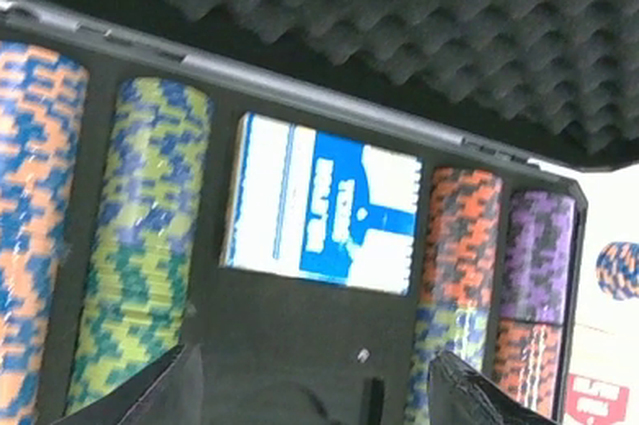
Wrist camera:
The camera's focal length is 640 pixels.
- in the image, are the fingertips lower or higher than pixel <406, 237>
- The fingertips are lower in the image.
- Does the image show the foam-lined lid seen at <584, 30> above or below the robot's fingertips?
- In the image, the foam-lined lid seen at <584, 30> is above the robot's fingertips.
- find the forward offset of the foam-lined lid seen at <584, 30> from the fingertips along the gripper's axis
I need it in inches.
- Approximately 6.5 inches.
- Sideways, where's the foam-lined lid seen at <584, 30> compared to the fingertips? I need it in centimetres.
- Best guess: 10.9 centimetres to the right.
